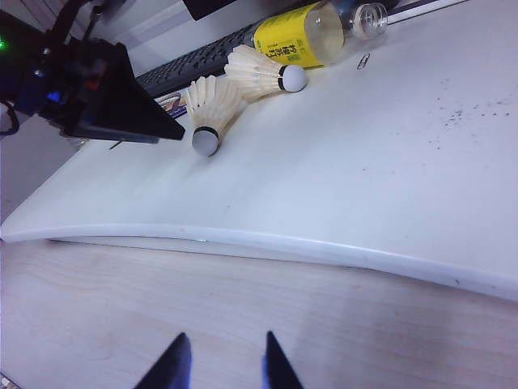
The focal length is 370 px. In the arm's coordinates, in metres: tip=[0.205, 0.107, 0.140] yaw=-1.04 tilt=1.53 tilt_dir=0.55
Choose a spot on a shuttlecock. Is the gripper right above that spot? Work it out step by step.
Shuttlecock: pixel (260, 76)
Where the gripper would land: below the image
Gap right in the image: about -0.015 m
Gap up in the image: about 0.339 m
Image right, in the arm's axes = (cos(yaw), sin(yaw)) = (cos(-1.04), sin(-1.04)) = (0.506, -0.862)
Image up, in the arm's axes = (-sin(yaw), cos(yaw)) = (0.862, 0.506)
Move = gap right * image right + gap up * image up = -0.015 * (0.506, -0.862) + 0.339 * (0.862, 0.506) = (0.285, 0.184) m
Target = tip + move = (0.205, 0.107) + (0.285, 0.184) = (0.490, 0.291) m
Length of the move = sqrt(0.285^2 + 0.184^2) = 0.339 m
Lined up (within 0.02 m)? 0.339 >= 0.02, so no
